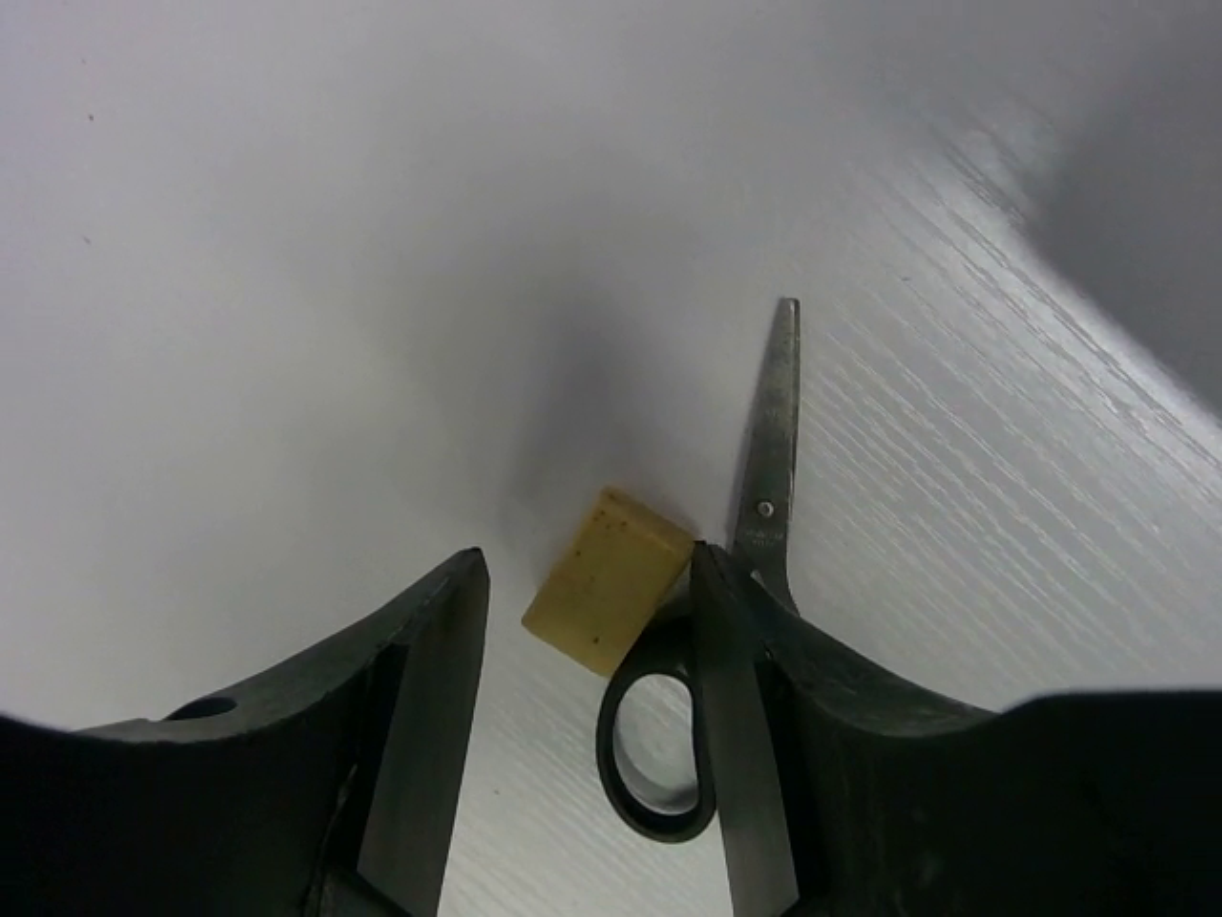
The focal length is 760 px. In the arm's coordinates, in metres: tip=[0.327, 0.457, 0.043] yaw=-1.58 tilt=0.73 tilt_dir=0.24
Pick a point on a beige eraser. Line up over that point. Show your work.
Beige eraser: at (625, 558)
Spot straight below the gripper: (591, 558)
Gap right in the image ~ 0.007 m
Gap up in the image ~ 0.001 m
Image right, in the arm's axes = (cos(yaw), sin(yaw)) = (cos(-1.58), sin(-1.58)) = (-0.009, -1.000)
Image up, in the arm's axes = (-sin(yaw), cos(yaw)) = (1.000, -0.009)
Move = gap right * image right + gap up * image up = 0.007 * (-0.009, -1.000) + 0.001 * (1.000, -0.009) = (0.001, -0.007) m
Target = tip + move = (0.327, 0.457) + (0.001, -0.007) = (0.328, 0.450) m
Distance to move = sqrt(0.001**2 + (-0.007)**2) = 0.007 m
Lined up before moving (within 0.02 m)? 0.007 < 0.02, so yes
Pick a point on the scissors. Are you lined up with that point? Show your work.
Scissors: at (663, 650)
Spot straight below the gripper: (591, 558)
Gap right in the image ~ 0.014 m
Gap up in the image ~ -0.020 m
Image right, in the arm's axes = (cos(yaw), sin(yaw)) = (cos(-1.58), sin(-1.58)) = (-0.009, -1.000)
Image up, in the arm's axes = (-sin(yaw), cos(yaw)) = (1.000, -0.009)
Move = gap right * image right + gap up * image up = 0.014 * (-0.009, -1.000) + (-0.020) * (1.000, -0.009) = (-0.020, -0.014) m
Target = tip + move = (0.327, 0.457) + (-0.020, -0.014) = (0.307, 0.443) m
Distance to move = sqrt((-0.020)**2 + (-0.014)**2) = 0.024 m
Lined up (within 0.02 m)? 0.024 >= 0.02, so no
